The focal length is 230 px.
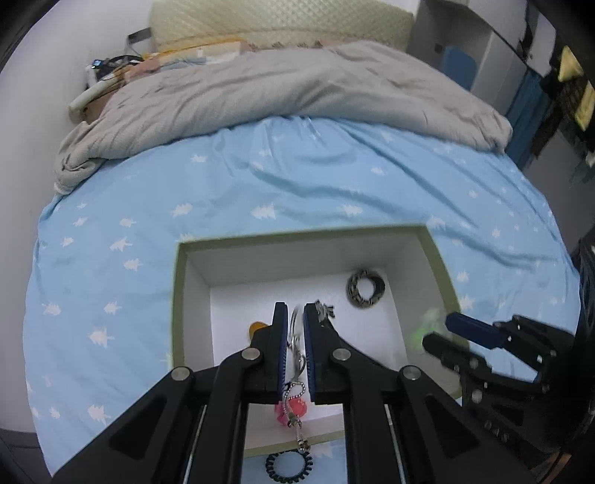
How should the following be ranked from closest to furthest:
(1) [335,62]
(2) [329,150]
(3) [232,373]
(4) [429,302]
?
(3) [232,373] < (4) [429,302] < (2) [329,150] < (1) [335,62]

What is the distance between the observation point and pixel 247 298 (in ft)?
0.883

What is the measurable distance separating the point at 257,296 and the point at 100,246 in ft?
0.962

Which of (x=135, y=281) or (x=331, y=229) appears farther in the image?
(x=135, y=281)

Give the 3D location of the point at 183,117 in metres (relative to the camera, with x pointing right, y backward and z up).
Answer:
(-0.236, -0.392, 0.287)

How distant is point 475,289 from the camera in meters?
0.297

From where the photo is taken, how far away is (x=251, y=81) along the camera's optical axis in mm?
439

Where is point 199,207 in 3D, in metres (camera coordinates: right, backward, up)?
(-0.145, -0.333, 0.067)

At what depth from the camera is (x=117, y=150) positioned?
1.214ft

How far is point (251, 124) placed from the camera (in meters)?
0.455

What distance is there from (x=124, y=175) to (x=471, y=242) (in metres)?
0.711

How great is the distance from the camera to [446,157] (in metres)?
0.484

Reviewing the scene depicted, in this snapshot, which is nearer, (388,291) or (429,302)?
(429,302)

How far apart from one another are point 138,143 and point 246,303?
43.8cm

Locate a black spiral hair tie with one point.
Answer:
[289, 465]

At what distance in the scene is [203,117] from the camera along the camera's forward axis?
1.334ft

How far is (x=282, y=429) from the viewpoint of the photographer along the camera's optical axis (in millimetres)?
194

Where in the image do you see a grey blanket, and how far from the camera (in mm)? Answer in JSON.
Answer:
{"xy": [283, 92], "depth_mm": 433}

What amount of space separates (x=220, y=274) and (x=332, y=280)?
13.9cm
